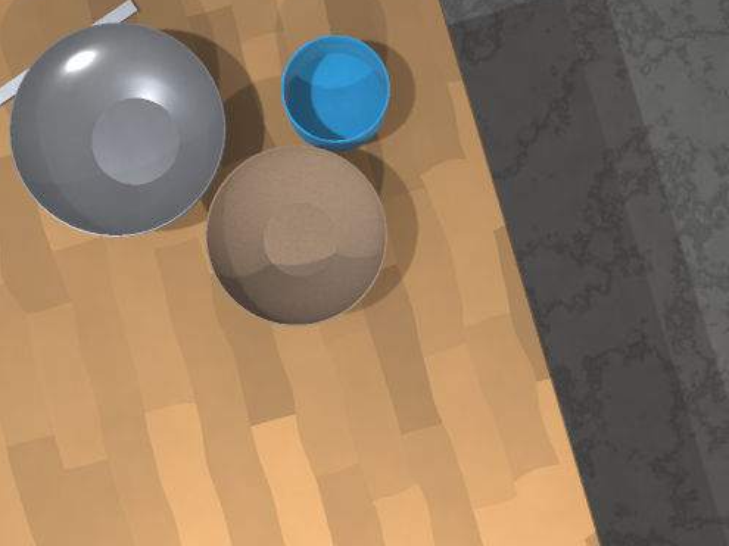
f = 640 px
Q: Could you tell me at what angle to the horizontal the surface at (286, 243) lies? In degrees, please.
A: 0°
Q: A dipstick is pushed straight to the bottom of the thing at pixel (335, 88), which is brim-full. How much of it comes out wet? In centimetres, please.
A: 3.4cm
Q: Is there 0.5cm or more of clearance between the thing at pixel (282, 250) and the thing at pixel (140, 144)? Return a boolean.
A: true
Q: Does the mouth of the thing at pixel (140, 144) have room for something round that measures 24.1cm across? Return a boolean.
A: false
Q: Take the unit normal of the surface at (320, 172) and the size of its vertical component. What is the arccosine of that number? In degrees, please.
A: 46°
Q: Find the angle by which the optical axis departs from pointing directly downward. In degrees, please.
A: 2°
